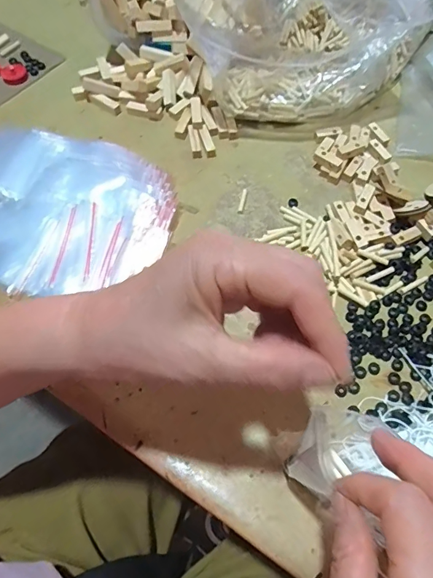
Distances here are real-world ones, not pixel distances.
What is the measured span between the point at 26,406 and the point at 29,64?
846 mm

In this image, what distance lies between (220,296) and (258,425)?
18.3 centimetres

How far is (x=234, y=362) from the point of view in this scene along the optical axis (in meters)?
0.181

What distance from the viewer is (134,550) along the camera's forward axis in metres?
0.437

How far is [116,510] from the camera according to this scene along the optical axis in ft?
1.398

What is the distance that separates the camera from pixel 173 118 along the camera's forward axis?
1.639 feet

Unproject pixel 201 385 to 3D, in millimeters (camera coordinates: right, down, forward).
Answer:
(-12, 78, 341)

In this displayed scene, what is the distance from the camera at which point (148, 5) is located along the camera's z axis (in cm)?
51.4

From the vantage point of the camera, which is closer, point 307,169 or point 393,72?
point 307,169

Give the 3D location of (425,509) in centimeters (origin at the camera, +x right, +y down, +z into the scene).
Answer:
(8.6, 9.0, 16.4)

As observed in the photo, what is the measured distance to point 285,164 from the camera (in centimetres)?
46.3

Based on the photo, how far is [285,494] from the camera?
0.989 feet

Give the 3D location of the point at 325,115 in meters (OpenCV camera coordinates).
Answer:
(0.129, -0.203, 0.489)

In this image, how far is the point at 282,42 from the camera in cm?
53.4

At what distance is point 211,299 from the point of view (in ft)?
0.597

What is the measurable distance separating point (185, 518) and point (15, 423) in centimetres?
79.1

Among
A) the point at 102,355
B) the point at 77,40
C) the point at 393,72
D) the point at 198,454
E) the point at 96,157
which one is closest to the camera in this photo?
the point at 102,355

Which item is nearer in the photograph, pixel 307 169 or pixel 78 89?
pixel 307 169

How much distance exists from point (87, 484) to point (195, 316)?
31.9 cm

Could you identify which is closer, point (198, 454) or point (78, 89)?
point (198, 454)

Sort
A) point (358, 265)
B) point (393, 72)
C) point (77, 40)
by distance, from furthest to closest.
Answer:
point (77, 40)
point (393, 72)
point (358, 265)

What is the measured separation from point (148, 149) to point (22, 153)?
0.133 m

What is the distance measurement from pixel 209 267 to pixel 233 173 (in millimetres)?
304
